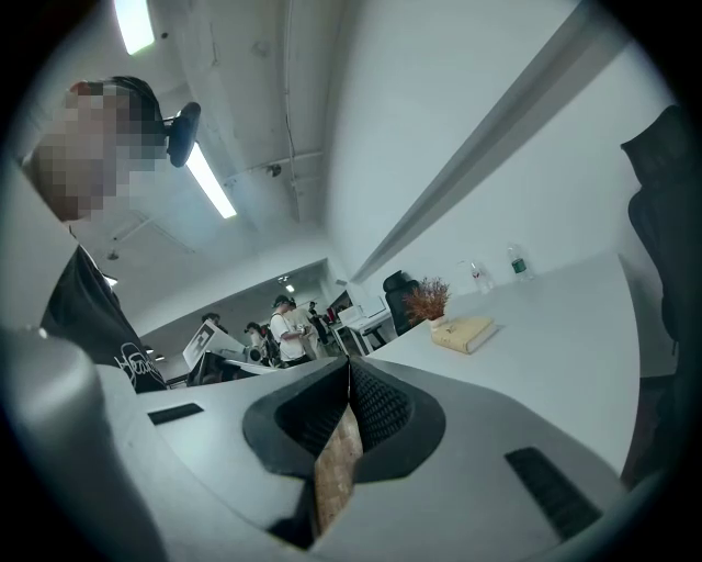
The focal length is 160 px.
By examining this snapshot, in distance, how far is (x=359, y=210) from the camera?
175.0cm

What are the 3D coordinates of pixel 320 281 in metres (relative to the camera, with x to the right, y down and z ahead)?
(-0.900, 0.112, 4.693)

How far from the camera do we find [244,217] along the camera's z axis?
2.561 metres

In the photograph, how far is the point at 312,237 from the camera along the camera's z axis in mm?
3248

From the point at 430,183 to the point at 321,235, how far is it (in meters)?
2.699

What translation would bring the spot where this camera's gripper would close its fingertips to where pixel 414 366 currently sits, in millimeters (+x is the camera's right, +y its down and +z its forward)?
(234, 272, 440)

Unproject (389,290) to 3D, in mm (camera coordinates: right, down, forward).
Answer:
(419, 141, 1809)

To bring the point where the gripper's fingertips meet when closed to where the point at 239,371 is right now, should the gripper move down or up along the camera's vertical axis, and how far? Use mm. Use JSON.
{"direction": "down", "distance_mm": 48}

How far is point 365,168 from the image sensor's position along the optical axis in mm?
1328

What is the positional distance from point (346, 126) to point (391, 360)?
6.322ft

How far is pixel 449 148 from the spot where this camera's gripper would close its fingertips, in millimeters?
1009

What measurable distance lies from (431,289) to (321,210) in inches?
109.01

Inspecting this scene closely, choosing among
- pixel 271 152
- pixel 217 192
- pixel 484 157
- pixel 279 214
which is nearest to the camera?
pixel 484 157

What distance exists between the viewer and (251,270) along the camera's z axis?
9.372ft

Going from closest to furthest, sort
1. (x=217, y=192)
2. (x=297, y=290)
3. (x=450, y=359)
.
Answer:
(x=450, y=359) → (x=217, y=192) → (x=297, y=290)

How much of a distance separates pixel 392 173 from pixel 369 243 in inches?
33.55

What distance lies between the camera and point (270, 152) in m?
1.713

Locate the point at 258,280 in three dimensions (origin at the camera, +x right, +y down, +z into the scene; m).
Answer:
(-1.756, 0.053, 2.858)

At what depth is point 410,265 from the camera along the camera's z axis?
1.564 metres

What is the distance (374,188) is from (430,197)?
0.530m

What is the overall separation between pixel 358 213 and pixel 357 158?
590mm

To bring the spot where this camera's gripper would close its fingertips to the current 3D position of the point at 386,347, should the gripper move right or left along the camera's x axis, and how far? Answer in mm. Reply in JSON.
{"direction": "right", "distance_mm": 202}

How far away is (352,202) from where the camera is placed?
1810 millimetres

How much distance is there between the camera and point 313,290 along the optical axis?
15.432 feet

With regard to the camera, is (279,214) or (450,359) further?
(279,214)

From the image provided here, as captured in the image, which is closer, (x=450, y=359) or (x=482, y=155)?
(x=450, y=359)

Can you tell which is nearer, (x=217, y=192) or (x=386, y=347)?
(x=386, y=347)
